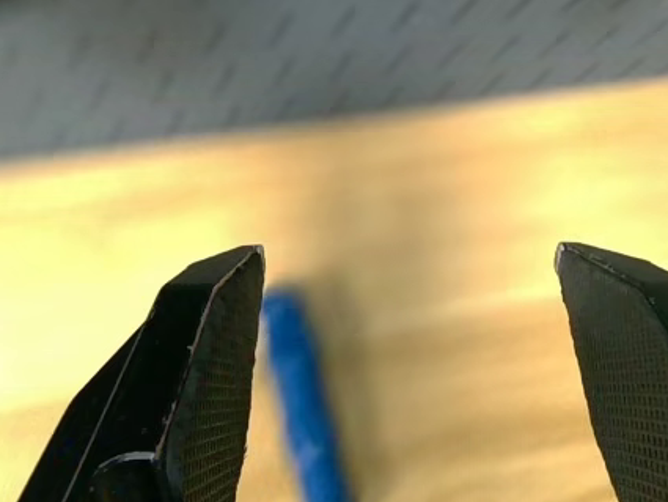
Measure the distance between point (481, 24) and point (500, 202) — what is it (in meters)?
0.079

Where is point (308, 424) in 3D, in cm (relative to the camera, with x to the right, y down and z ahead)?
(-0.9, 6.1, 22.3)

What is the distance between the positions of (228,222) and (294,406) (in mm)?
87

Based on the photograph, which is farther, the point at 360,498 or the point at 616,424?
the point at 360,498

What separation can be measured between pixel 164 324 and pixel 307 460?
159 mm

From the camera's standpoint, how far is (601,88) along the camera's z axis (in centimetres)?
30.9

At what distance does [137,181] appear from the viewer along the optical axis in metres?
0.278

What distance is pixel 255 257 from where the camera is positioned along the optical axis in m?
0.097

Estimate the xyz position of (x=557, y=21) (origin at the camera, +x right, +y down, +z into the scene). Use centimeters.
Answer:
(9.5, -9.8, 25.5)

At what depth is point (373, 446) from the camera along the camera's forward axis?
231 mm

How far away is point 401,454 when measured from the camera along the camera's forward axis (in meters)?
0.230

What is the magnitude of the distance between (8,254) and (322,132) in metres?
0.146

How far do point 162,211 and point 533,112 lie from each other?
0.603 feet

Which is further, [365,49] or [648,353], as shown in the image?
[365,49]

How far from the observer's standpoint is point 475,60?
10.61 inches

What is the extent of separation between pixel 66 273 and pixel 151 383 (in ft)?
0.694

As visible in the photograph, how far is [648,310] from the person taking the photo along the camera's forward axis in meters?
0.074

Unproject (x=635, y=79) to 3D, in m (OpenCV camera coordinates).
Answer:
(0.155, -0.088, 0.306)

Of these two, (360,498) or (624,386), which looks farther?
(360,498)

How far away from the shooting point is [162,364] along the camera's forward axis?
69 mm

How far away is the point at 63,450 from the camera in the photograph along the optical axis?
6.5 centimetres
